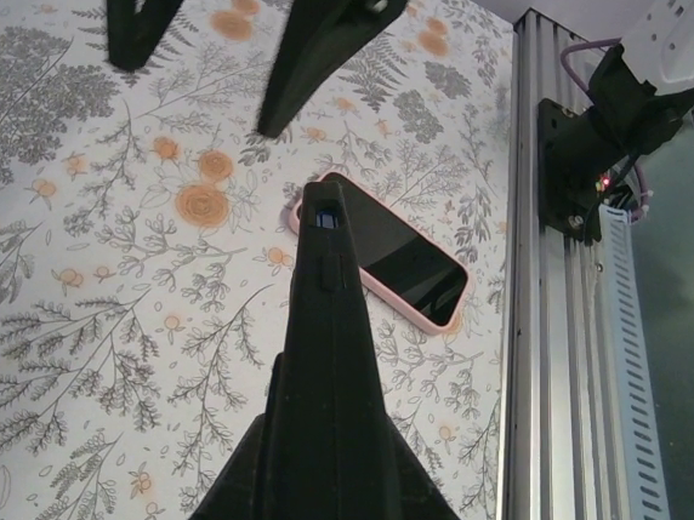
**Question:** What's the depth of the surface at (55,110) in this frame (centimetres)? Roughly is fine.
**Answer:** 37 centimetres

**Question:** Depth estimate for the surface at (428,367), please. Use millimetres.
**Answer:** 398 millimetres

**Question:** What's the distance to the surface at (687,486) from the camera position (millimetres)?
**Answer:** 444 millimetres

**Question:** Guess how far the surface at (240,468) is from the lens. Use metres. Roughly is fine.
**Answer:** 0.07 metres

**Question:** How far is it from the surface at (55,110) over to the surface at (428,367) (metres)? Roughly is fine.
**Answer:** 0.33 metres

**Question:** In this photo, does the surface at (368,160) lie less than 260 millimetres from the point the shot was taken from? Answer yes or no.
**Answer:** no

